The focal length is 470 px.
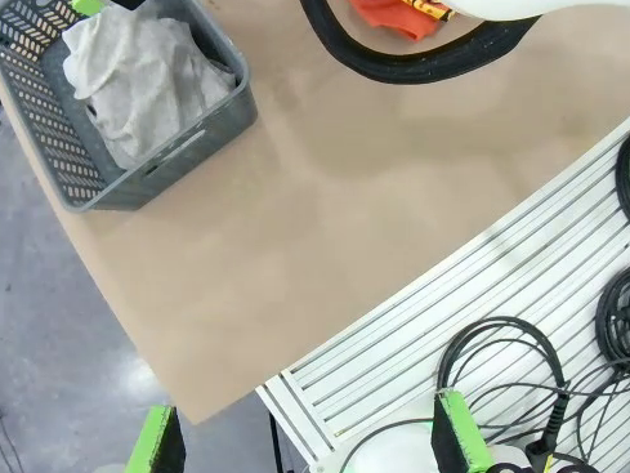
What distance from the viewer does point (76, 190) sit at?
0.440 m

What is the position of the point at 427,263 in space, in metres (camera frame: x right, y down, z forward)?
(0.128, 0.030, 0.520)

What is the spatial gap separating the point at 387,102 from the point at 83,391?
1.439 m

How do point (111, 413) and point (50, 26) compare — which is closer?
point (50, 26)

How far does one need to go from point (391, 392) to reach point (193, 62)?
51.9cm

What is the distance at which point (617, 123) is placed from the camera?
514mm

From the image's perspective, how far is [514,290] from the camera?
2.155 feet

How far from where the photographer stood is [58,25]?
518 millimetres

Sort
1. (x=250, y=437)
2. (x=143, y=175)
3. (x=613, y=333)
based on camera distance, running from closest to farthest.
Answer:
(x=143, y=175) < (x=613, y=333) < (x=250, y=437)

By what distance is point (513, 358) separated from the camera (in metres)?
0.650

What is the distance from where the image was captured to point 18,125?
1.726 feet

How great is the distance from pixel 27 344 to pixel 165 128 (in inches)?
55.40

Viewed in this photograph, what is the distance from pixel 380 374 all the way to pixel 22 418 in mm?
1505

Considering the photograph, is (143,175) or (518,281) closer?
(143,175)

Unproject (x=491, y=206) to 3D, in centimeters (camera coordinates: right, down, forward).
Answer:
(20.7, -3.6, 52.0)

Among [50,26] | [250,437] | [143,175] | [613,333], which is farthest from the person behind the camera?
[250,437]

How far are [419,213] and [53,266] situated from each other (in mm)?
1376

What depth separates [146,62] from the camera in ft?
1.357

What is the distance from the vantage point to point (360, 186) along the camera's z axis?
0.525 metres

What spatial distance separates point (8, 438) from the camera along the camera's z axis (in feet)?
4.658

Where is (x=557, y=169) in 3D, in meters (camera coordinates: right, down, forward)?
(0.299, -0.085, 0.519)

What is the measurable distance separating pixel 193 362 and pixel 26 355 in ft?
4.300
